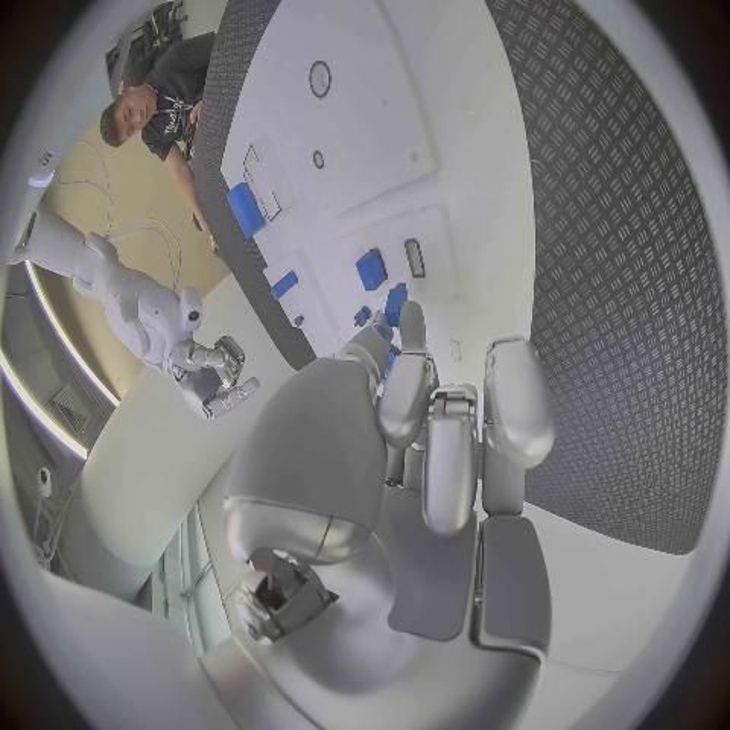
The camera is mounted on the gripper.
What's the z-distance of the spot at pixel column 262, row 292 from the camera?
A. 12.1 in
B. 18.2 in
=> B.
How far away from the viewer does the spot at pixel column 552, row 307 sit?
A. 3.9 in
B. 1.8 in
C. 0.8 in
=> A.
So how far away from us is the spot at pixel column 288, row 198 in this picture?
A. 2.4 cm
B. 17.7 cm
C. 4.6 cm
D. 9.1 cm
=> B.
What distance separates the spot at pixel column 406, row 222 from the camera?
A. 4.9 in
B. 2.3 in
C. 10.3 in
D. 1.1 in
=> A.
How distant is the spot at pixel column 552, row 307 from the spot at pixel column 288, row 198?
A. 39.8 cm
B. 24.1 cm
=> B.
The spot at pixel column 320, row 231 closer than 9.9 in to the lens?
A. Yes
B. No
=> A.
